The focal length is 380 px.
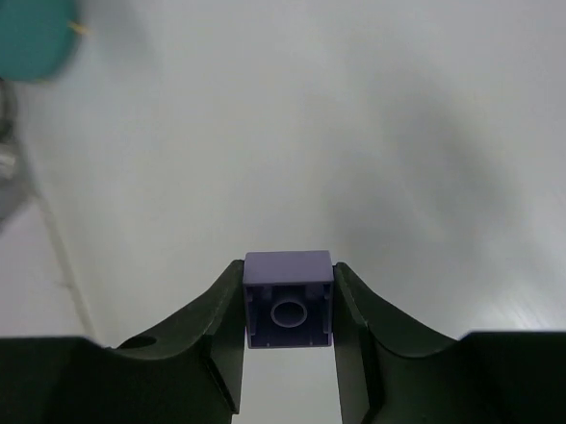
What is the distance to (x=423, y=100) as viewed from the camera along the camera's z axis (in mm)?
294

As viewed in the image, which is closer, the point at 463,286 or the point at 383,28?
the point at 463,286

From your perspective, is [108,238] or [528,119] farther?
[108,238]

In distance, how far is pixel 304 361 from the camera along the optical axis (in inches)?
13.00

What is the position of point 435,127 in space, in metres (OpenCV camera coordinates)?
(0.118, -0.066, 0.289)

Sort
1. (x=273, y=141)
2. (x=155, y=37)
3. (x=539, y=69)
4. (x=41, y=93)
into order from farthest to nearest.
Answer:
(x=41, y=93) → (x=155, y=37) → (x=273, y=141) → (x=539, y=69)

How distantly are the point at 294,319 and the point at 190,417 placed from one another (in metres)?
0.07

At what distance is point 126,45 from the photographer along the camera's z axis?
1.420 feet

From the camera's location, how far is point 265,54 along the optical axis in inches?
13.99

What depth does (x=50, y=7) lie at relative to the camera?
431mm

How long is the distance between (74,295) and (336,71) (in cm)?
39.2

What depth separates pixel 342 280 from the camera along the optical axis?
0.400ft

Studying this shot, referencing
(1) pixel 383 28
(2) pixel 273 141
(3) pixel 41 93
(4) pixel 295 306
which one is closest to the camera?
(4) pixel 295 306

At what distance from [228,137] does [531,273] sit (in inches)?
10.99

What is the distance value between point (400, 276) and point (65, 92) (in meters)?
0.45

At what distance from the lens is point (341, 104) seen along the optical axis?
0.32 metres

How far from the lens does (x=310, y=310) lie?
0.13 metres

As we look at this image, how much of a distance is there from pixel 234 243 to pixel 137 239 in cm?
12.5

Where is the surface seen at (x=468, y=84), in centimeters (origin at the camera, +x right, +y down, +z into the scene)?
(14.0, -9.7, 28.0)

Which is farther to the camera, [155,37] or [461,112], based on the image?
[155,37]

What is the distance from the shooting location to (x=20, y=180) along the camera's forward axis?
501 mm

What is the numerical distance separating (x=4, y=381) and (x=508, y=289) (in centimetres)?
30.0

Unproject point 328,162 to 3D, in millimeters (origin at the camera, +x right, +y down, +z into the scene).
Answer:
(39, -43, 326)
